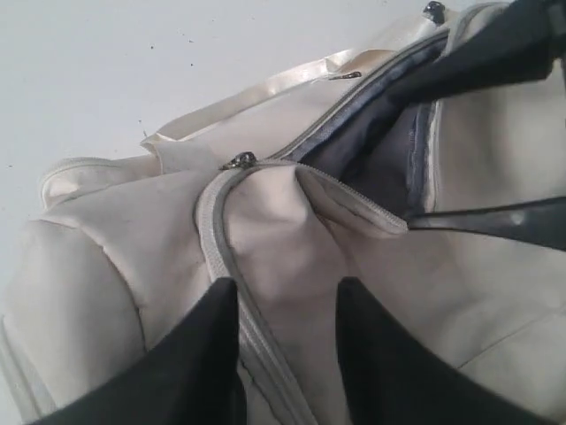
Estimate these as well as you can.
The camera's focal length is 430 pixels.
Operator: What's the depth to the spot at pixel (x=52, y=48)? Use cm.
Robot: 46
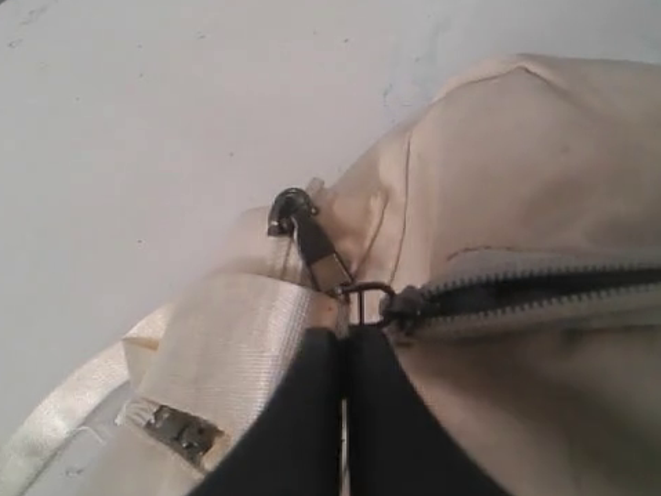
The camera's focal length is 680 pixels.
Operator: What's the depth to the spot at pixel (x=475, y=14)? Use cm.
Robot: 46
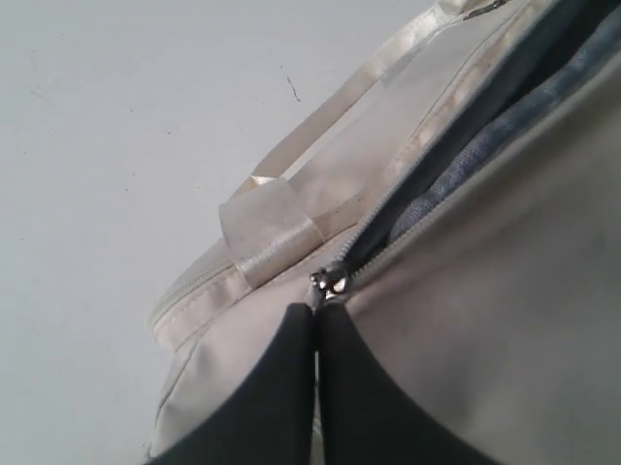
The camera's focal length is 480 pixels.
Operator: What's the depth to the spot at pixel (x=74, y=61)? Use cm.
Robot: 50
